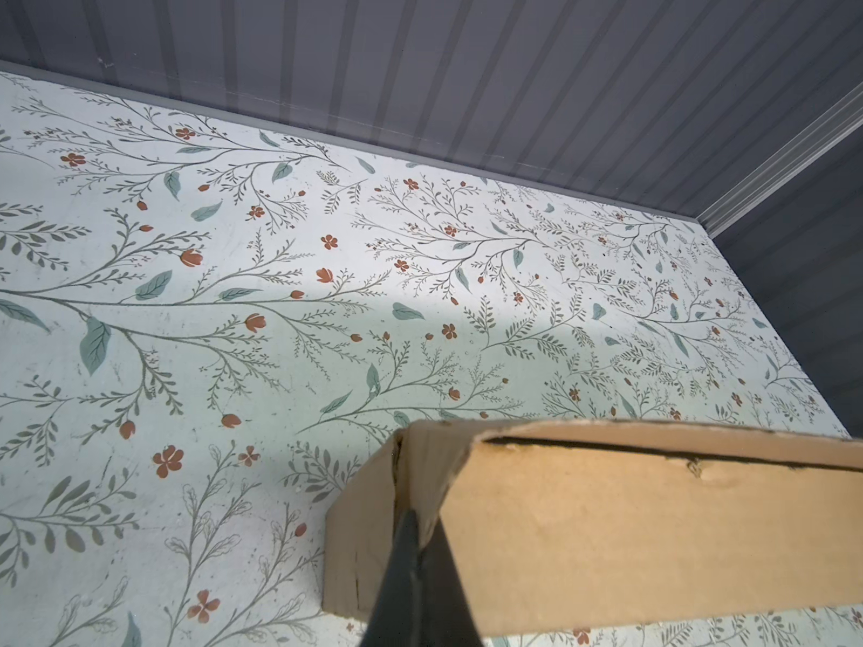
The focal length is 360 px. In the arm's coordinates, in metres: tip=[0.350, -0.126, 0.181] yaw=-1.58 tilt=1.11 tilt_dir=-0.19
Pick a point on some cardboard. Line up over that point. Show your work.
Cardboard: pixel (610, 524)
Spot straight below the gripper: (340, 567)
Error right in the image ≈ 0.069 m
Error up in the image ≈ 0.005 m
Image right, in the arm's axes = (cos(yaw), sin(yaw)) = (cos(-1.58), sin(-1.58)) = (-0.009, -1.000)
Image up, in the arm's axes = (-sin(yaw), cos(yaw)) = (1.000, -0.009)
Move = error right × image right + error up × image up = 0.069 × (-0.009, -1.000) + 0.005 × (1.000, -0.009) = (0.004, -0.069) m
New position = tip + move = (0.350, -0.126) + (0.004, -0.069) = (0.354, -0.195) m
Length of the move = √(0.004² + (-0.069)²) = 0.069 m
Lined up before moving (within 0.02 m)? 0.069 ≥ 0.02, so no
